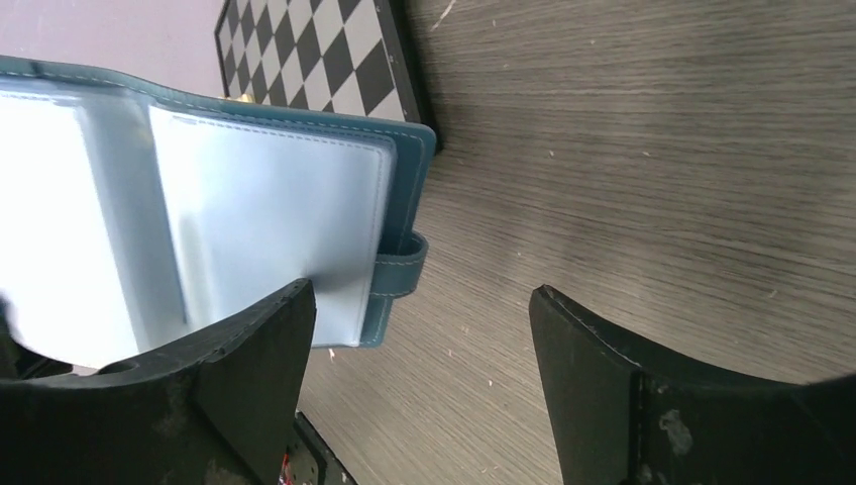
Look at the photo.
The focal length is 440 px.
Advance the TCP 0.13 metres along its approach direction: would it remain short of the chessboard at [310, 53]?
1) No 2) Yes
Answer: 2)
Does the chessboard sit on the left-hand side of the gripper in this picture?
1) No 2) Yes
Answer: 2)
